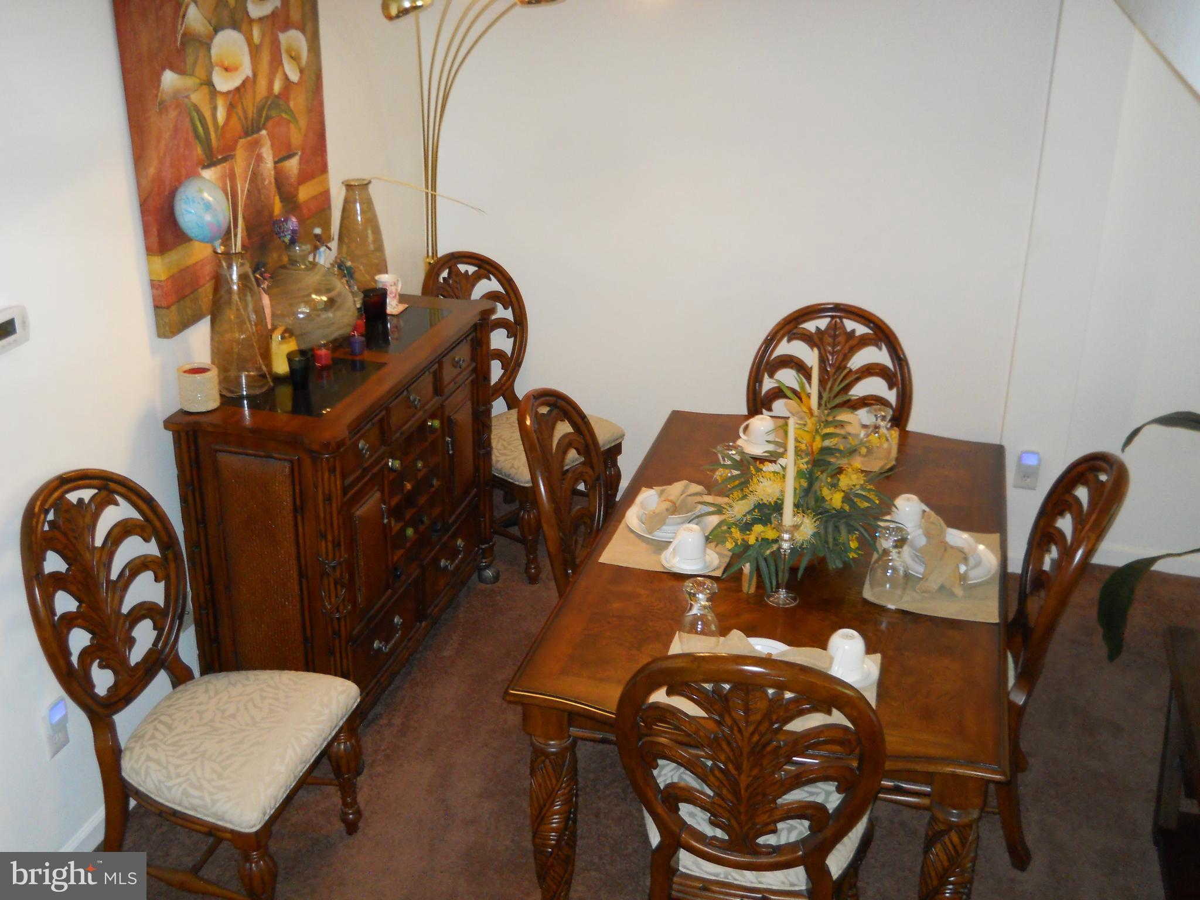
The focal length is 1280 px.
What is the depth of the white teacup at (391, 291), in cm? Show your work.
Edges: (386, 273), (395, 314)
Actual size ≈ 14.1 cm
Size in the image = √((395 − 386)² + (314 − 273)²) = 42 px
Depth = focal length × actual size / size in the image = 1280 × 14.1 / 42 = 429.7 cm
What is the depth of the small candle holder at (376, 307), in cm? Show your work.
Edges: (372, 287), (373, 325)
Actual size ≈ 12.4 cm
Size in the image = √((373 − 372)² + (325 − 287)²) = 38 px
Depth = focal length × actual size / size in the image = 1280 × 12.4 / 38 = 417.7 cm
